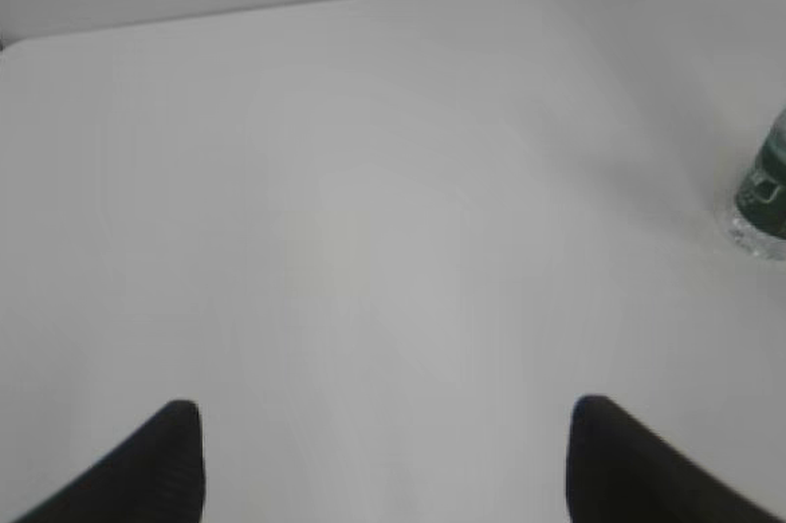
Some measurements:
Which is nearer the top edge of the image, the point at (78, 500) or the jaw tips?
the jaw tips

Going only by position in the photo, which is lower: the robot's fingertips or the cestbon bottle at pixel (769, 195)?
the robot's fingertips

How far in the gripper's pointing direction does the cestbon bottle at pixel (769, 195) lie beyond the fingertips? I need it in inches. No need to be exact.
11 in

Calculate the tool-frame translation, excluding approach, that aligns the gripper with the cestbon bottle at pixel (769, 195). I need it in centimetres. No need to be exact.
24 cm right, then 3 cm down

